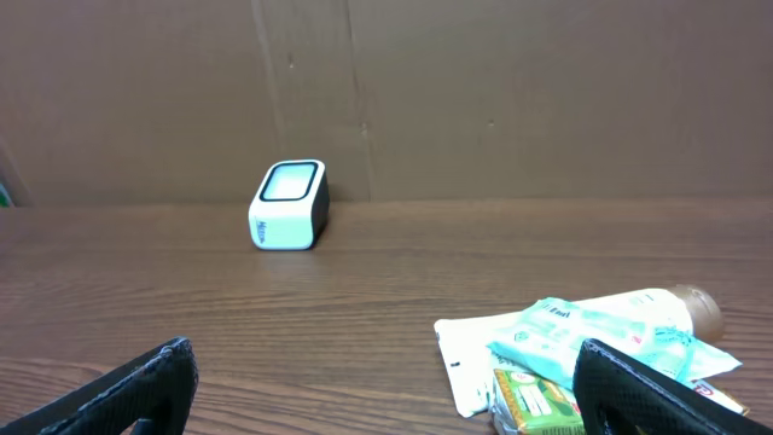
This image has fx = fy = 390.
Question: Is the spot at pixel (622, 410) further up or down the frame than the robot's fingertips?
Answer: Down

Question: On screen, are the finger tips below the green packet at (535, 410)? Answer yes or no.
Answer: No

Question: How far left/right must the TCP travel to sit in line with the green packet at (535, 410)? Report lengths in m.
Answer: Right 0.087 metres

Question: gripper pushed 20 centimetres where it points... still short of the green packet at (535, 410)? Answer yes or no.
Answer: No

